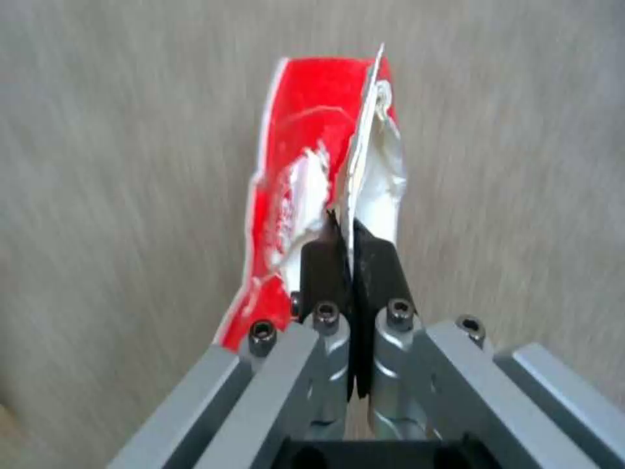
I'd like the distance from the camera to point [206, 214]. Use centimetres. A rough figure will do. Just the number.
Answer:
27
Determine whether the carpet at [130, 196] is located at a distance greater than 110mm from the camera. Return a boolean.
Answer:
True
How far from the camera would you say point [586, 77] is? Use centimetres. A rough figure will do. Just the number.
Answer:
43
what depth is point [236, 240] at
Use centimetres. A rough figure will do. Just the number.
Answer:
26
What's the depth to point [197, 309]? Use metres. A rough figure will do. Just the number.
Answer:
0.24
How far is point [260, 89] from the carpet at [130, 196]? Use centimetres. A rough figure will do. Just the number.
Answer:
14
